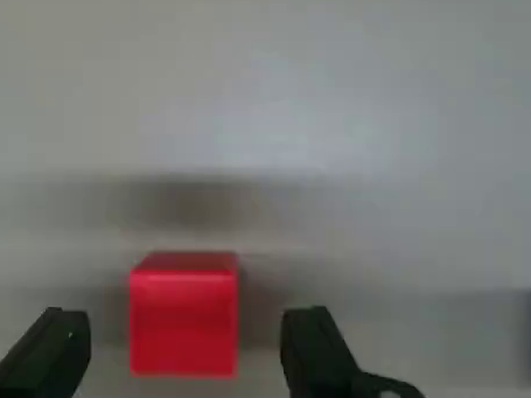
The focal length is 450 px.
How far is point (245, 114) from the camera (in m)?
0.248
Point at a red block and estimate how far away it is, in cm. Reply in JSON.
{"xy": [183, 293], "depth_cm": 20.1}
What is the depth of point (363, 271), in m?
0.247
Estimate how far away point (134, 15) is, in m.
0.250
